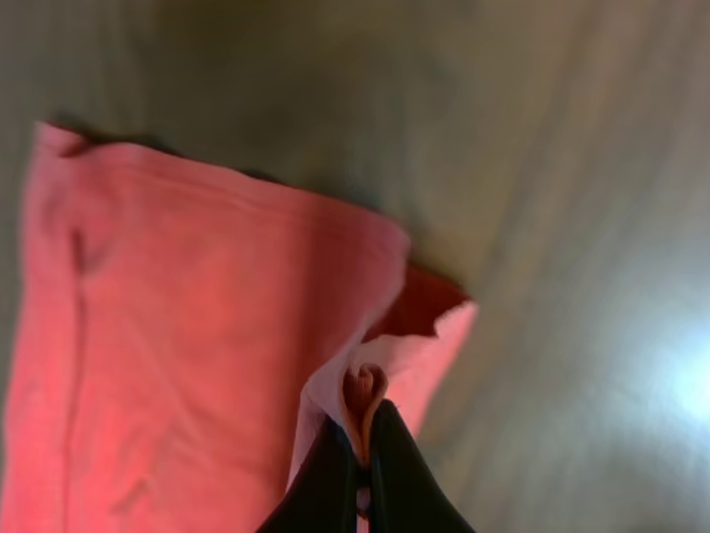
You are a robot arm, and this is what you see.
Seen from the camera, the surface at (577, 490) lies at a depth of 236 millimetres.
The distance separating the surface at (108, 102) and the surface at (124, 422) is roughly 207 millimetres.
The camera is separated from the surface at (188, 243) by 286 millimetres.
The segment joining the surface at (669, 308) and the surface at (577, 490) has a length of 100 millimetres.
